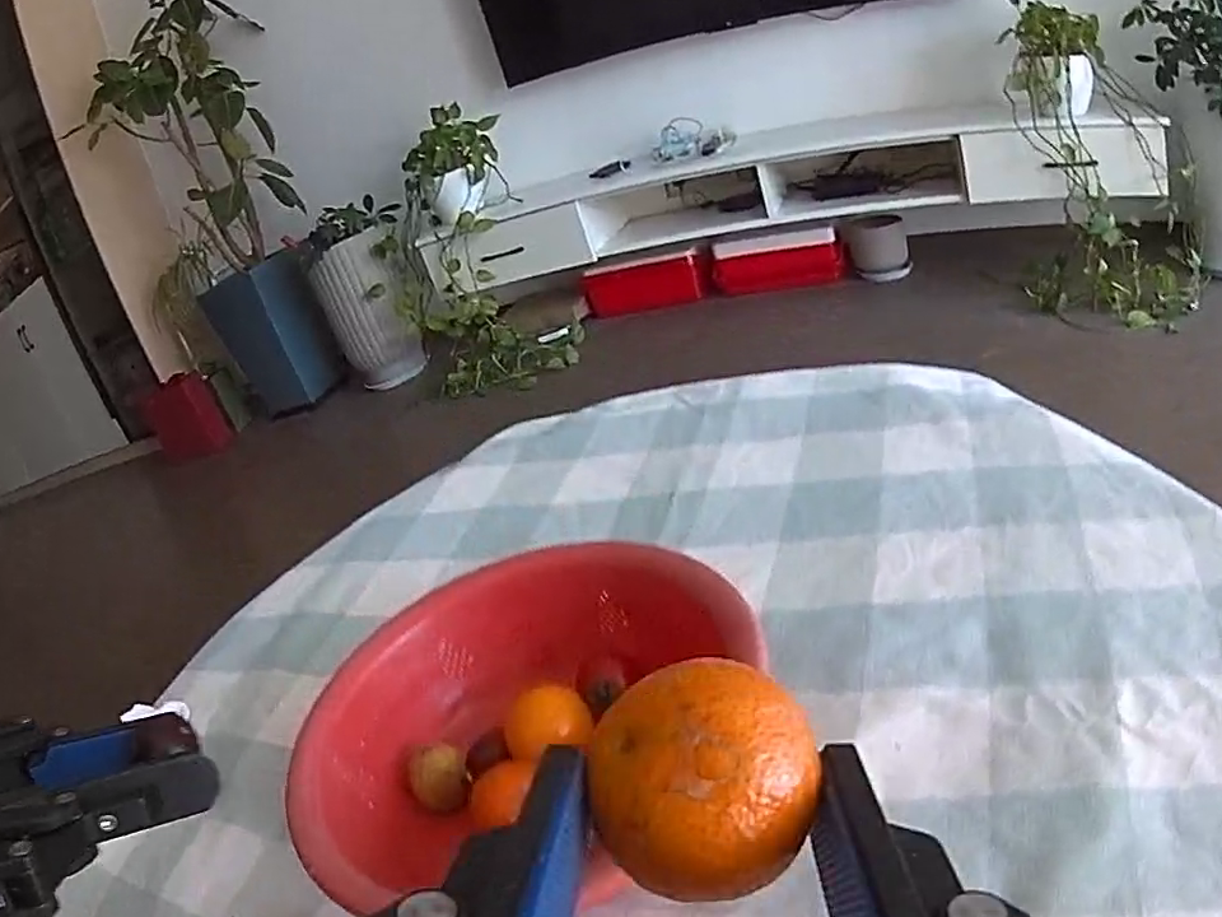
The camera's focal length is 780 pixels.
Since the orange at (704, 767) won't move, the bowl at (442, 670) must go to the right in the image to meet it.
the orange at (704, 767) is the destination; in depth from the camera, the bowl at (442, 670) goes closer
